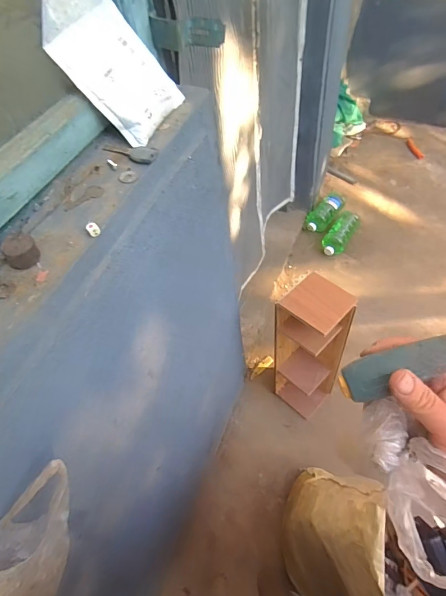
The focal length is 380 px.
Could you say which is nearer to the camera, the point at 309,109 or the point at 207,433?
the point at 207,433

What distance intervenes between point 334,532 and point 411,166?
2.05 m

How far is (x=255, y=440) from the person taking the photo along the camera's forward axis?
132.7 centimetres

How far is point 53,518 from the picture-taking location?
41.0 centimetres

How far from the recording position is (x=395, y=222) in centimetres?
188.7

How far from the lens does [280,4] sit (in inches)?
47.34

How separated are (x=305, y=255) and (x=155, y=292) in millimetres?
1330

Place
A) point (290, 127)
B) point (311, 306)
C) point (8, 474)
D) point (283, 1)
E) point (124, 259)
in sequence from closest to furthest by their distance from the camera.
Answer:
point (8, 474), point (124, 259), point (311, 306), point (283, 1), point (290, 127)

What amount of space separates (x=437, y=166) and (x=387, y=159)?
27.8 cm

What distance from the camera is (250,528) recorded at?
116.8 cm

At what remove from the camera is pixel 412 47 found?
7.107 ft

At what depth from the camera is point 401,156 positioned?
217.3 centimetres

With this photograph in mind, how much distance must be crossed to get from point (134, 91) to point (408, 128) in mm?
2388

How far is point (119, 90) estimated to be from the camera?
0.50 m

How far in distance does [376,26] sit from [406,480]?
262.5cm

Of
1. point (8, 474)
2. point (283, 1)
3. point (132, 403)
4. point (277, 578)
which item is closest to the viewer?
point (8, 474)

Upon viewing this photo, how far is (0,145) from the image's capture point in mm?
430

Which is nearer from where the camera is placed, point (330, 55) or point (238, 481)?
point (238, 481)

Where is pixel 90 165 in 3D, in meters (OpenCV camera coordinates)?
(-0.174, -0.176, 0.510)

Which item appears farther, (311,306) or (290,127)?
(290,127)

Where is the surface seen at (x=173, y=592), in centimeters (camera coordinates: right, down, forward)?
(-13.7, 82.5, 107.9)

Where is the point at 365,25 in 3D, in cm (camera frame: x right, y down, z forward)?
(81.8, -155.9, 213.1)

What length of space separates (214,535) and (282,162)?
144.2cm
